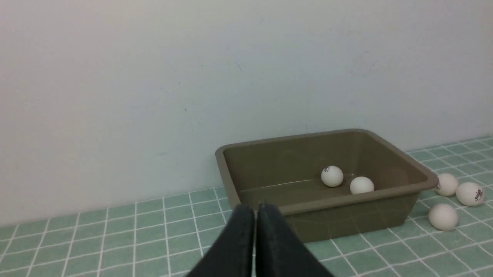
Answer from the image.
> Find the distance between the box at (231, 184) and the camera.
Its depth is about 50.4 centimeters.
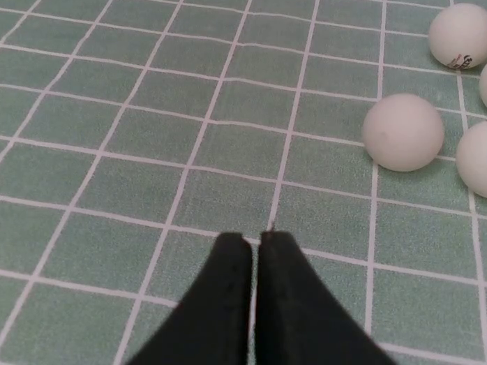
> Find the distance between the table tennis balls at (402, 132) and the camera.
Its depth is about 30.9 centimeters.
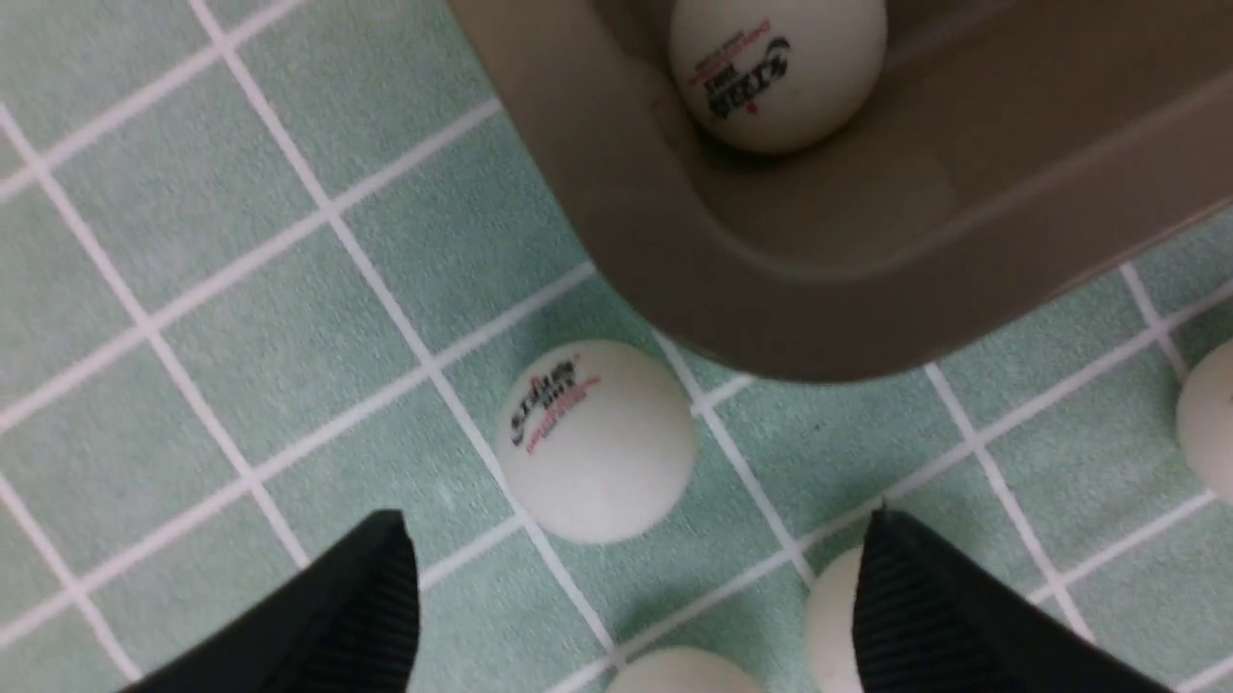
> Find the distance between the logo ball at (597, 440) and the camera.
Its depth is about 15.9 centimeters.
